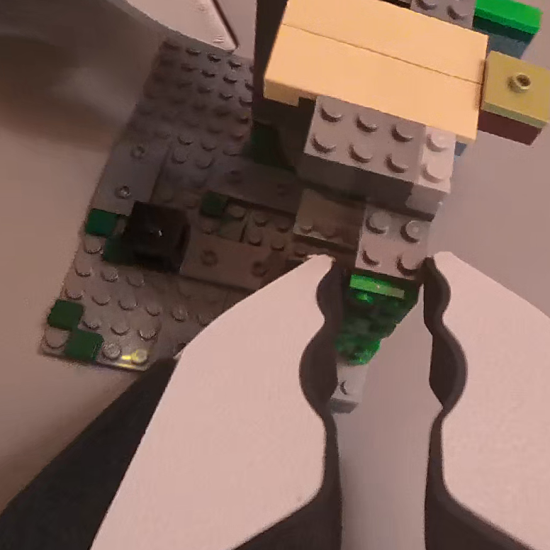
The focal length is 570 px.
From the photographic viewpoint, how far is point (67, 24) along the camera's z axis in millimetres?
240

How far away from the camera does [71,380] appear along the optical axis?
0.612ft

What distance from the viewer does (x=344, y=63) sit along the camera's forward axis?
12.8 centimetres

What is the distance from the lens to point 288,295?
11.2cm

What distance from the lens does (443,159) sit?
12.1cm

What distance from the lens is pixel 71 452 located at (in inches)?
3.29

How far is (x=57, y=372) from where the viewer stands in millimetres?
187

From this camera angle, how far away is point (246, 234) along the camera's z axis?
0.20 metres
